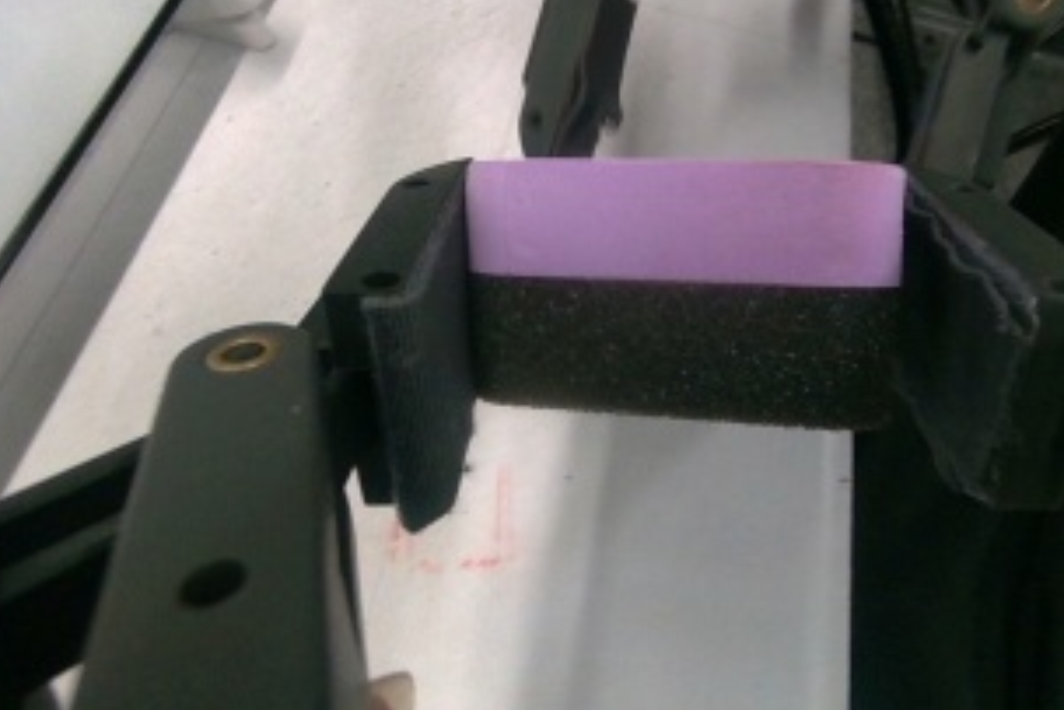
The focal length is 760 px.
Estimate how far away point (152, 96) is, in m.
0.209
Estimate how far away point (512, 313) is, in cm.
10.1
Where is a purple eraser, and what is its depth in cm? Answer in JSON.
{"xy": [575, 218], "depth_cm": 9.7}
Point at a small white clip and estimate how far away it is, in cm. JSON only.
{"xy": [218, 15], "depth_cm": 21.1}
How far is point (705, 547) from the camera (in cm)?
18.1
